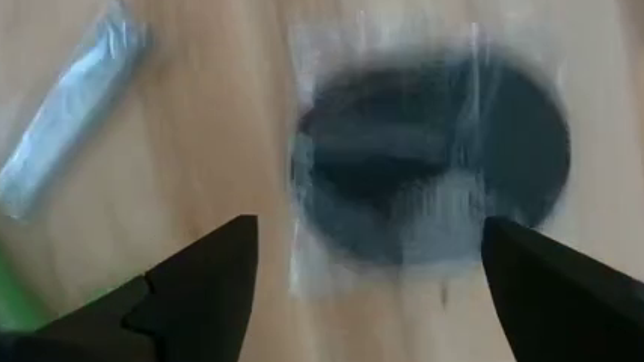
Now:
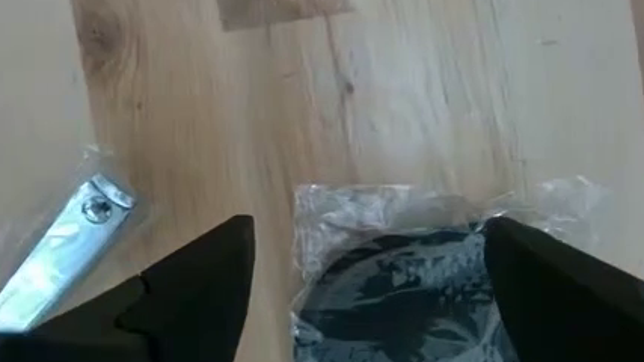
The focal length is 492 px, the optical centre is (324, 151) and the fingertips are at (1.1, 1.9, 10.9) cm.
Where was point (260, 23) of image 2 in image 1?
out of view
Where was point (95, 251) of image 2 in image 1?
[112, 87]
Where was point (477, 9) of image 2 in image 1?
out of view
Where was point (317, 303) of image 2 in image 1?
[311, 120]
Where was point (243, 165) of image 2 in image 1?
[242, 4]
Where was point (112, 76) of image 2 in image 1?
out of view
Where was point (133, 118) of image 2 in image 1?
out of view
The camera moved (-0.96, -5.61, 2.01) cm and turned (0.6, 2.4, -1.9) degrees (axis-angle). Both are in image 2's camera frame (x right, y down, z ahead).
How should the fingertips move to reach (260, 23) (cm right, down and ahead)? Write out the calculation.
Match in image 1: out of view, so can't triangulate
Depth ≈ 15.5 cm
Right of the camera = (x − centre x) × depth / focal length = (260 − 324) × 15.5 / 492 = -2.0 cm
Down from the camera = (y − centre y) × depth / focal length = (23 − 151) × 15.5 / 492 = -4.0 cm
Offset = (right, down, depth) − fingertips = (-2.0, -4.0, 15.5) − (1.1, 1.9, 10.9) = (-3.1, -5.9, 4.6) cm
Between the fingers? no
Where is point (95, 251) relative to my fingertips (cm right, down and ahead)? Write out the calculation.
Match in image 1: (112, 87)
Lens distortion: small
With the camera's turn undone = (112, 87) rotated by (-0.6, -2.4, 1.9) degrees = (90, 84)
Disparity in y = 84 − 251 = -167 px
Pixels from centre = 84 − 151 = -67 px
Depth = (focal length × move down − pixels from centre × move ahead) / disparity = (492 × (-5.61) − (-67) × 2.01) / (-167) = (-2760.12 − (-134.67)) / (-167) = -2625.45 / (-167) = 15.7 cm
Right of the camera = (x − centre x) × depth / focal length = (95 − 324) × 15.7 / 492 = -7.3 cm
Down from the camera = (y − centre y) × depth / focal length = (251 − 151) × 15.7 / 492 = 3.2 cm
Offset = (right, down, depth) − fingertips = (-7.3, 3.2, 15.7) − (1.1, 1.9, 10.9) = (-8.4, 1.3, 4.8) cm
Between the fingers? no
